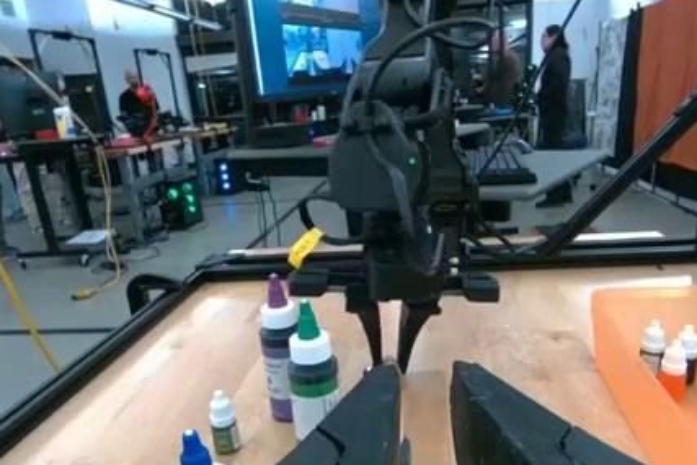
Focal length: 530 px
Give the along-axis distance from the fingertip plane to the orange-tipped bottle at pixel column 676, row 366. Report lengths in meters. 0.284
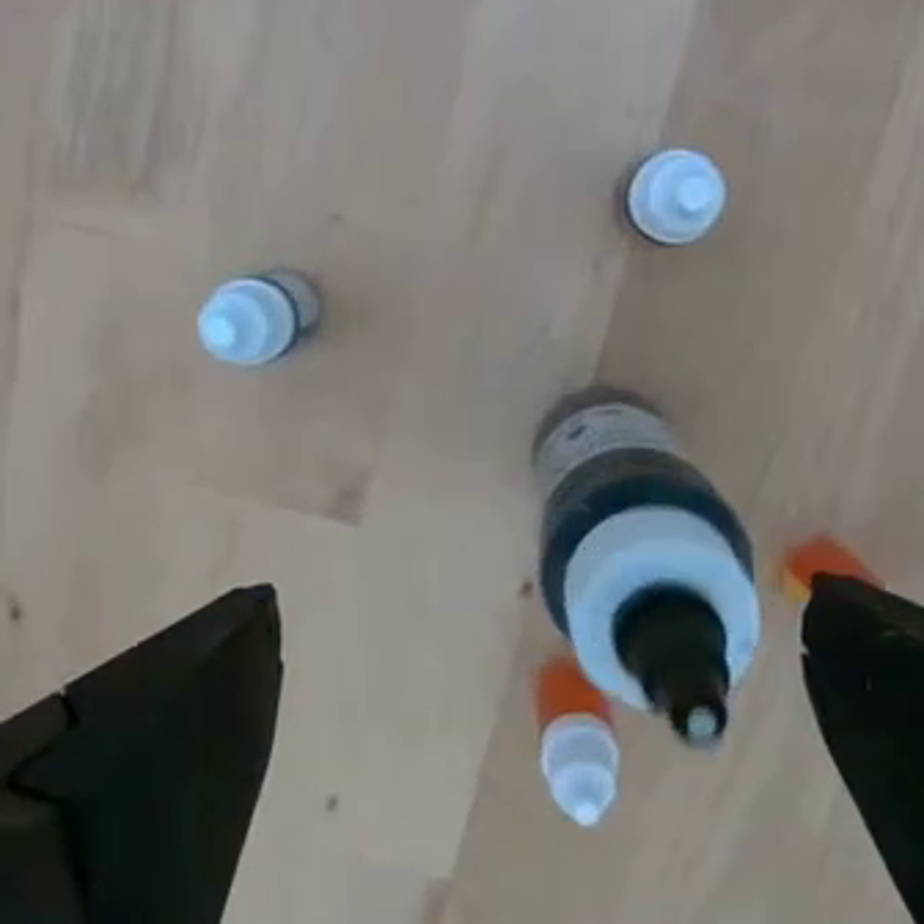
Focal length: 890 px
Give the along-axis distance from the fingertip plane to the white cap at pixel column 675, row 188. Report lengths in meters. 0.071
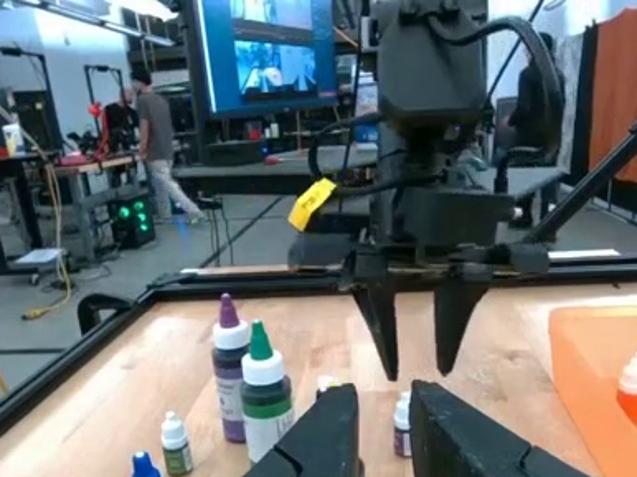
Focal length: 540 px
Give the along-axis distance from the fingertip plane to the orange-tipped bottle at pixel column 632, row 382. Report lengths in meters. 0.288
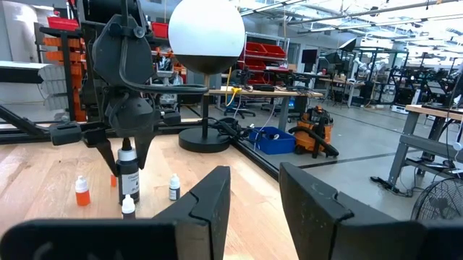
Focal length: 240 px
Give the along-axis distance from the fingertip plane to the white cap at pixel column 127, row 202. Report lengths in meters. 0.185
